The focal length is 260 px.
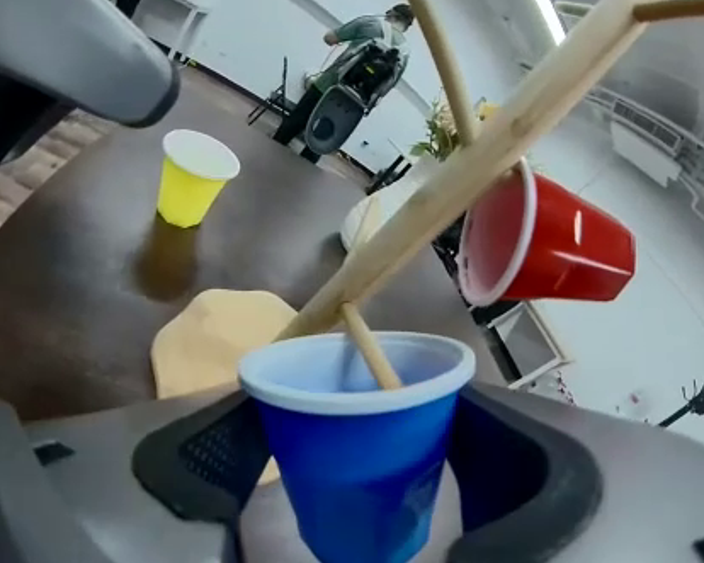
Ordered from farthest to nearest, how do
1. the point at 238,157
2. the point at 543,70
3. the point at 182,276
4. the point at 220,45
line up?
the point at 220,45
the point at 238,157
the point at 182,276
the point at 543,70

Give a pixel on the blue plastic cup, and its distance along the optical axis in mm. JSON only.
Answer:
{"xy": [349, 420], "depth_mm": 55}

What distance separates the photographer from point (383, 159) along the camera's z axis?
3765mm

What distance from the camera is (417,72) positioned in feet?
8.82

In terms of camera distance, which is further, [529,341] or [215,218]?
[529,341]

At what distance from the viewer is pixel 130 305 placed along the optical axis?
0.16 metres

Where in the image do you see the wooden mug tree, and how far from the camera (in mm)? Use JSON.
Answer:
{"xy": [500, 131], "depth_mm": 72}

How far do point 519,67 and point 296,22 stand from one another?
3.22 metres

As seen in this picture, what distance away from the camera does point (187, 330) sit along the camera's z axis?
169 millimetres

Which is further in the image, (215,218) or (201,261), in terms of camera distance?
(215,218)

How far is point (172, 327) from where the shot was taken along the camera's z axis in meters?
0.16

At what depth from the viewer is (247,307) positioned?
0.22 meters

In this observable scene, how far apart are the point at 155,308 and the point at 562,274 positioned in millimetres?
252

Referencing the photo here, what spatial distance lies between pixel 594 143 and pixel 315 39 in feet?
12.85

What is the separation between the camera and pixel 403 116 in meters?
3.23

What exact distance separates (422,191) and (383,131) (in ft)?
13.04

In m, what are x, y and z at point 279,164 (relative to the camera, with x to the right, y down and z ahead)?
(-0.144, -0.227, 0.463)

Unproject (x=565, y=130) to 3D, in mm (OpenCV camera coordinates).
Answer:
(3126, -2138, 2675)

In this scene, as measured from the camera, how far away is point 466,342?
1.694ft
